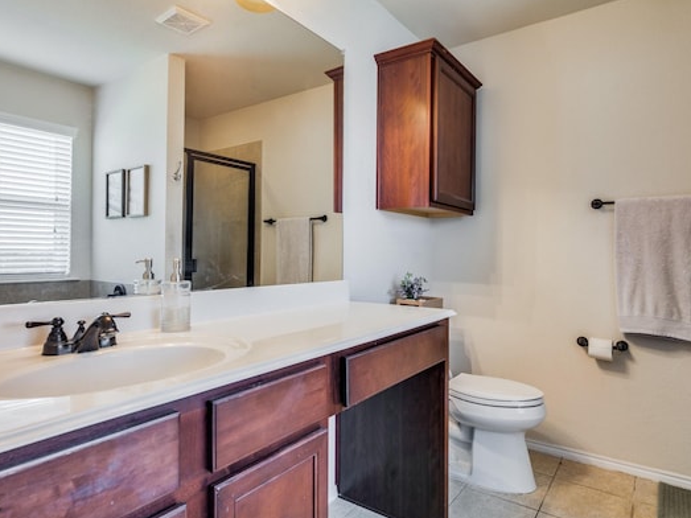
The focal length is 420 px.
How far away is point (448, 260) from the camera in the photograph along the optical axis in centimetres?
258

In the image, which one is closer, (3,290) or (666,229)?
(3,290)

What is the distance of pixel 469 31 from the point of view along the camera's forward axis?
237 cm

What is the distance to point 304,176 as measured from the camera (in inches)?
71.6

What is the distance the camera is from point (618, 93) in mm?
2068

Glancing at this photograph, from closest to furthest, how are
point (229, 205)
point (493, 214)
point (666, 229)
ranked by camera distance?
1. point (229, 205)
2. point (666, 229)
3. point (493, 214)

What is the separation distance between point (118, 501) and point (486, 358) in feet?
7.12

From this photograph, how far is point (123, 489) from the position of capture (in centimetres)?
63

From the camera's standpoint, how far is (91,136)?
3.72 ft

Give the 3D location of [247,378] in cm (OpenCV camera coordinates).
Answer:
(-19, 23, 83)

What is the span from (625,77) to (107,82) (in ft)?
7.43

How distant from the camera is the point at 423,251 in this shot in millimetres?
2532

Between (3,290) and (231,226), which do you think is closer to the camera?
(3,290)

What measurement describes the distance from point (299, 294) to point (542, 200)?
1454 mm

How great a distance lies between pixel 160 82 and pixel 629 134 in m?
2.10

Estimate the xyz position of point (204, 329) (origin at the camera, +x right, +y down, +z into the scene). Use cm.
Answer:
(-41, 20, 122)

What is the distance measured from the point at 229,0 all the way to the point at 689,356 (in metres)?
2.42

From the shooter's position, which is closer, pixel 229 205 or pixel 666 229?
pixel 229 205

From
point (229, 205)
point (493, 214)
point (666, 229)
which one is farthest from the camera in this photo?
point (493, 214)

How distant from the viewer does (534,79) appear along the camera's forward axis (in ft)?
7.53

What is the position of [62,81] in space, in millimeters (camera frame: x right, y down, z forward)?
(-716, -451, 1084)

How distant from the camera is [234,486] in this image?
2.61 ft

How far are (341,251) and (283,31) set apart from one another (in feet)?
3.06
